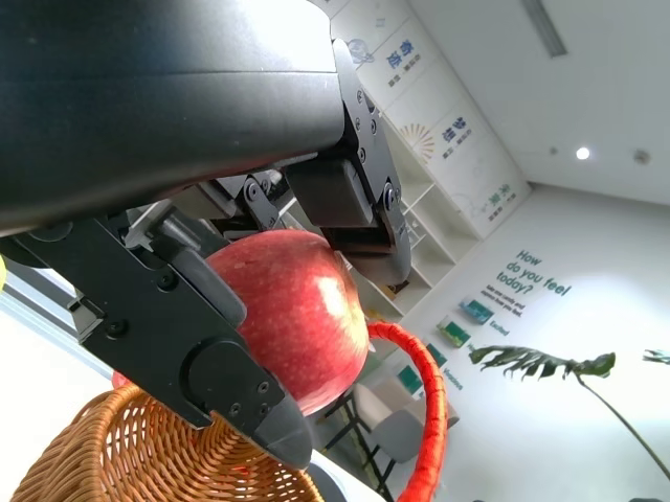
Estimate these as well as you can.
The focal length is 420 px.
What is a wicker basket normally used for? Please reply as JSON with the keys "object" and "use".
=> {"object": "wicker basket", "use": "holding and carrying items such as fruit"}
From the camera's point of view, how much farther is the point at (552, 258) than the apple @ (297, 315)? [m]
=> Approx. 3.26 m.
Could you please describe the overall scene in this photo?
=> A black robotic gripper is holding a round red fruit above a woven wicker basket in a bright, tilted view of a room. Behind it are pale walls with lettering, built-in shelves, a grey chair and a large green leaf on a stem. A curved red handle or cord rises beside the fruit.
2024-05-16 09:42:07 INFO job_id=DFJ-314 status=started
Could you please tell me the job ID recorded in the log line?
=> The job ID is DFJ-314.
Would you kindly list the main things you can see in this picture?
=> I can see a black gripper, a red fruit, a wicker basket, a curved red handle or cord, a chair, shelves, a green leaf and wall lettering.
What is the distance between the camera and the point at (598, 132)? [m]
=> Approx. 2.89 m.
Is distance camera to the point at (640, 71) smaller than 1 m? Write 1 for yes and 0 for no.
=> 0
